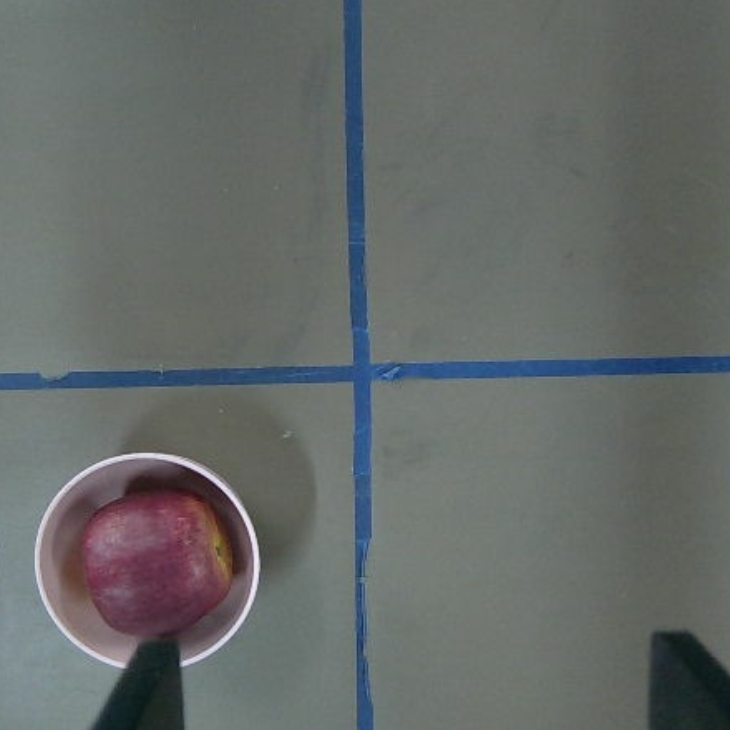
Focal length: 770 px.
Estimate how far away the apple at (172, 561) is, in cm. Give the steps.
Actual span ~ 7.5 cm
Endpoints: (85, 571), (231, 555)
Span in pixels = sqrt((231 - 85)**2 + (571 - 555)**2) = 147 px
Distance = focal length * actual span / span in pixels = 770 * 7.5 / 147 = 39.3 cm
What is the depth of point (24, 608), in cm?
46.6
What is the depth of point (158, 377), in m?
0.45
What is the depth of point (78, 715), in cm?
47.4
